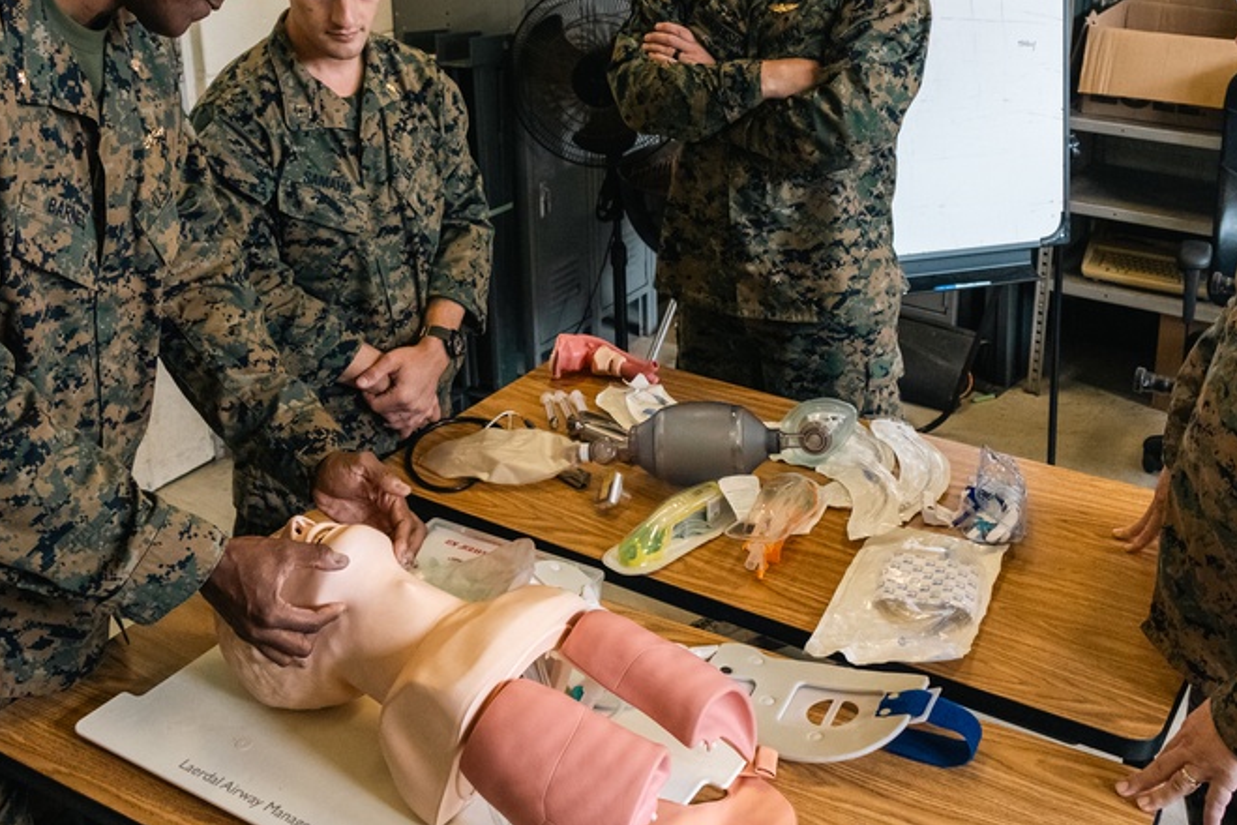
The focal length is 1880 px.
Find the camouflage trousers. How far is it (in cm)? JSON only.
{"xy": [795, 357], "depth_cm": 267.6}
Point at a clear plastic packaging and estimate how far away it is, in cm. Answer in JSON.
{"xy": [909, 599], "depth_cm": 184.3}
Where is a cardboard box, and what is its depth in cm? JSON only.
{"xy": [1170, 27], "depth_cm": 387.5}
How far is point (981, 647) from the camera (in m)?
1.798
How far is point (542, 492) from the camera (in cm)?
207.4
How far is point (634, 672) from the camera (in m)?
1.581
